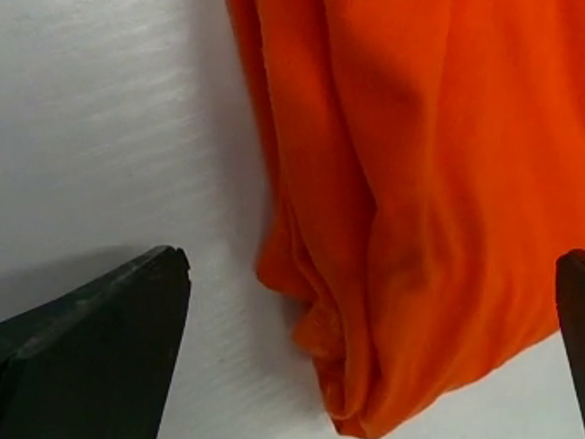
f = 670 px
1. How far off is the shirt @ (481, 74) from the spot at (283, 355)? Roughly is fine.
9 cm
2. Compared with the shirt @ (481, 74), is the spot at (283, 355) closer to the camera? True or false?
false
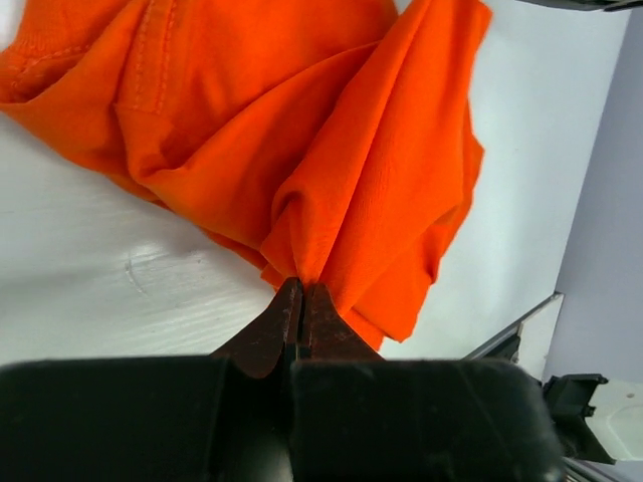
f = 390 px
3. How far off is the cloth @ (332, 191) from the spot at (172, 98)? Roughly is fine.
7 cm
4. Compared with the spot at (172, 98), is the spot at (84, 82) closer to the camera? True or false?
true
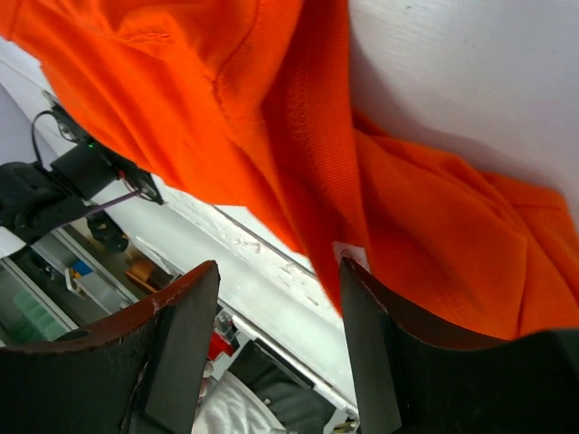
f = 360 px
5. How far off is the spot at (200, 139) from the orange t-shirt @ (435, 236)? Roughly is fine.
13 cm
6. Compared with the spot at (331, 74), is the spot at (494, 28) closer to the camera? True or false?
true
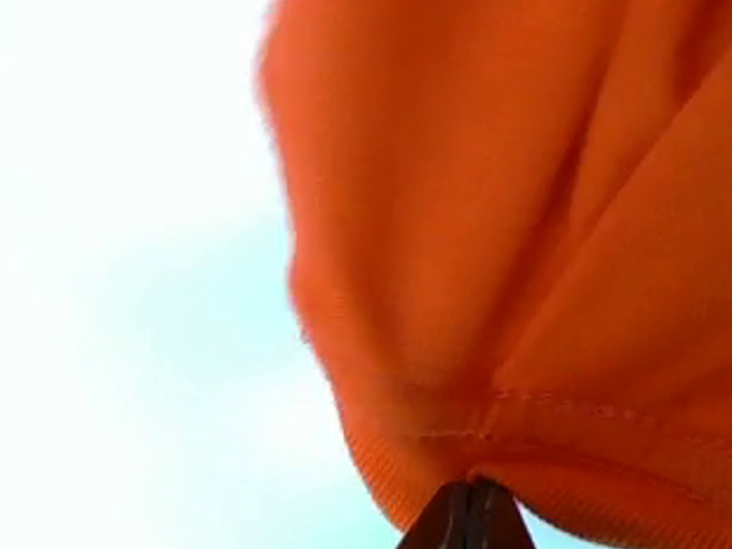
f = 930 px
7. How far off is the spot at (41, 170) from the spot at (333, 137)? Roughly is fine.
6 cm
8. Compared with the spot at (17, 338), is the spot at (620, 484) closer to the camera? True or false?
true
